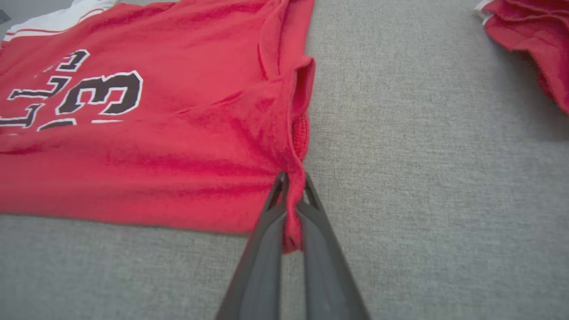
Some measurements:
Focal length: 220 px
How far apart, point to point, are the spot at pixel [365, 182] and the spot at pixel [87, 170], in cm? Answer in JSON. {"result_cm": 17.9}
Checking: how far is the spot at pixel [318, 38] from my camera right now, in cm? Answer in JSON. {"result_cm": 18.9}
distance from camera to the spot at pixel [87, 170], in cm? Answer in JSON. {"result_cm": 14.3}
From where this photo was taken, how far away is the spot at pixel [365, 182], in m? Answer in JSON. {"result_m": 0.121}
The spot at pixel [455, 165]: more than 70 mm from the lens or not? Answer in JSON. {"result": true}
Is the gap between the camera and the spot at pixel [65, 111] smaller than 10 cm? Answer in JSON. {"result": false}
